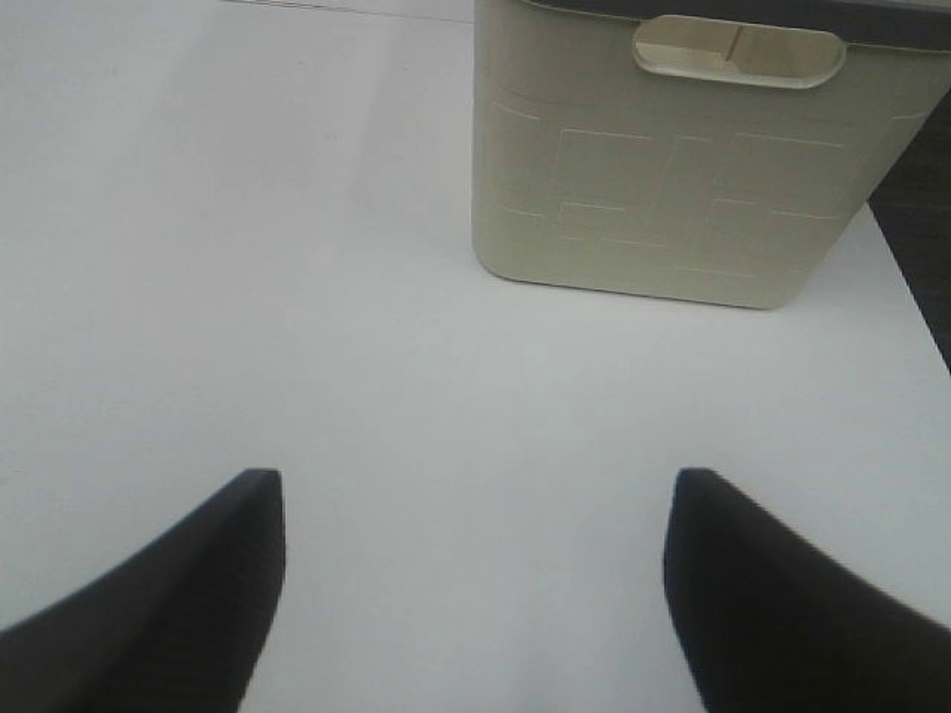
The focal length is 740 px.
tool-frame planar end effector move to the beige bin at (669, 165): Right 4.1 inches, then up 0.6 inches
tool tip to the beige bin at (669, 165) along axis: 10.9 inches
